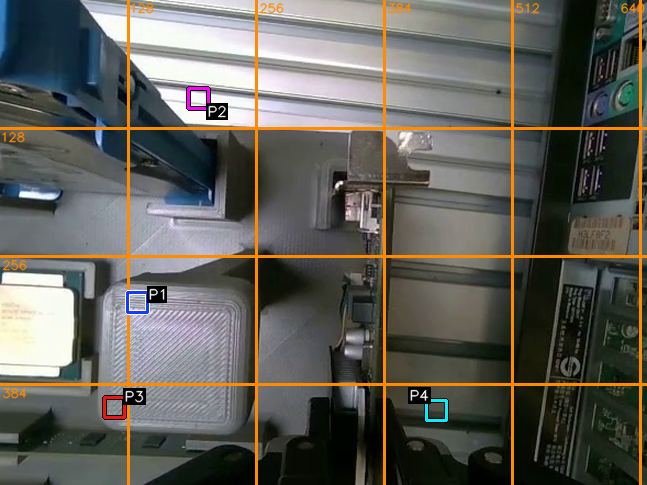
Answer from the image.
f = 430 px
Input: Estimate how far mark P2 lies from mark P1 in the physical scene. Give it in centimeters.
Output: Estimated: 17.0 cm.
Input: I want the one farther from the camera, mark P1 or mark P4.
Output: Mark P4 is farther.
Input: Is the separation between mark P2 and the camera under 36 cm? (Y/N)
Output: Y
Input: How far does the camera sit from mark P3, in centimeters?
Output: About 7.9 cm from the camera.
